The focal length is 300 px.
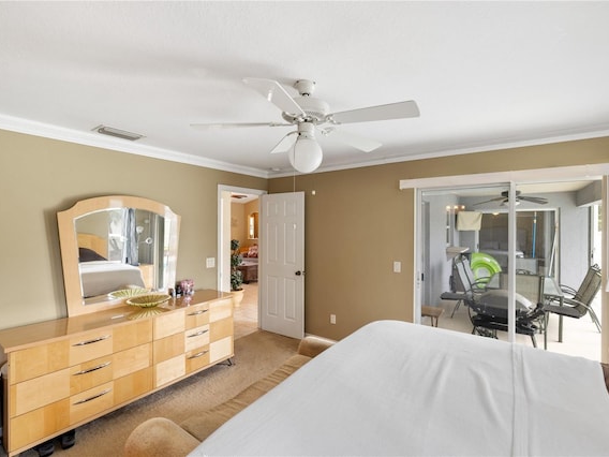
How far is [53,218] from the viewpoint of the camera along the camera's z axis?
2.65 metres

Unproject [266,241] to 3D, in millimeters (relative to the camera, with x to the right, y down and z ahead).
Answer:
(-566, 201, 4541)

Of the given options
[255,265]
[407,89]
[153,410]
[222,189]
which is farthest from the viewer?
[255,265]

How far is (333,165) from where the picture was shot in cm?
390

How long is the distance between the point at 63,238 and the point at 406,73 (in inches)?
117

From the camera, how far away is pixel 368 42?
136 cm

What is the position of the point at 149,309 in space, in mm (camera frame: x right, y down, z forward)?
(-1458, 765, 2890)

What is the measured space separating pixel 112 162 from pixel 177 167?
67 cm

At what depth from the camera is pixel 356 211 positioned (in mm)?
3761

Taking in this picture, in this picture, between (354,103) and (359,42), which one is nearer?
(359,42)

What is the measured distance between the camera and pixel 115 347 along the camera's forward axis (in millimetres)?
2452

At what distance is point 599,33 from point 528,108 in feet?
2.78

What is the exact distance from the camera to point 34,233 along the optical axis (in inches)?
101

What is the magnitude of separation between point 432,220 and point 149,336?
3.10 metres

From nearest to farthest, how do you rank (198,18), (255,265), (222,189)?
(198,18), (222,189), (255,265)

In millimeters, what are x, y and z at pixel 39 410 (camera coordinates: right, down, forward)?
(-1765, 1212, 2075)

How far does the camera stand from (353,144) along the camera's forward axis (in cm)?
203

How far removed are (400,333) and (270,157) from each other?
248 centimetres

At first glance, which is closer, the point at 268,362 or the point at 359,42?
the point at 359,42

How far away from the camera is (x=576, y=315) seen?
2.68 metres

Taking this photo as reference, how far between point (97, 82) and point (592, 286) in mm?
4120

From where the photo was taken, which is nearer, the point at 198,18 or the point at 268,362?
the point at 198,18

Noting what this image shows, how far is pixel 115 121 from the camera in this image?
2.47 metres
